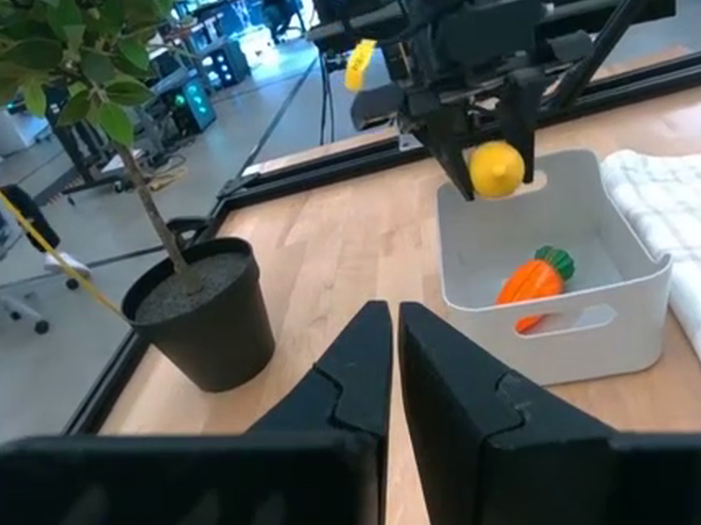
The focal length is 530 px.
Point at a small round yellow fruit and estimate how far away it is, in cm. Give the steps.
Pixel: (495, 164)
Endpoints: (496, 141), (496, 197)
Size in the image = 197 − 141 = 56 px
Real size ≈ 4.1 cm
Distance from the camera = focal length × real size ÷ size in the image = 530 × 4.1 ÷ 56 = 38.8 cm
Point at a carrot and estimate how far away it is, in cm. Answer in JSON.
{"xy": [543, 273], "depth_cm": 40.4}
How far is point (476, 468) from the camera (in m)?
0.062
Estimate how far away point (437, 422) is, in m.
0.078
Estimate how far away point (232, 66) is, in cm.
506.0
